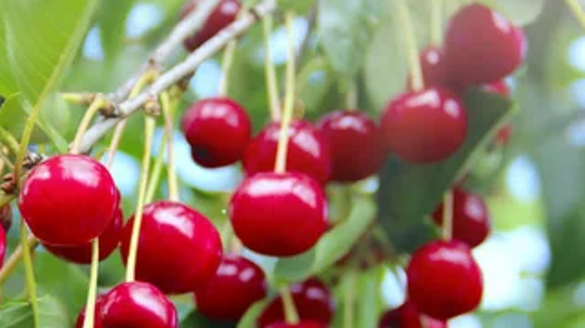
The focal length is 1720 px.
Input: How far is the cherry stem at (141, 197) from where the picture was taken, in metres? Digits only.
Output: 0.346
